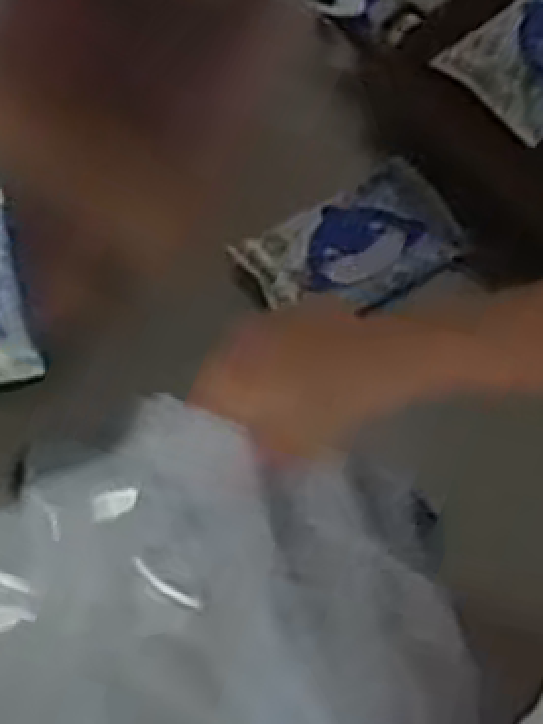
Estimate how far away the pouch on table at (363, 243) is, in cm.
91.2
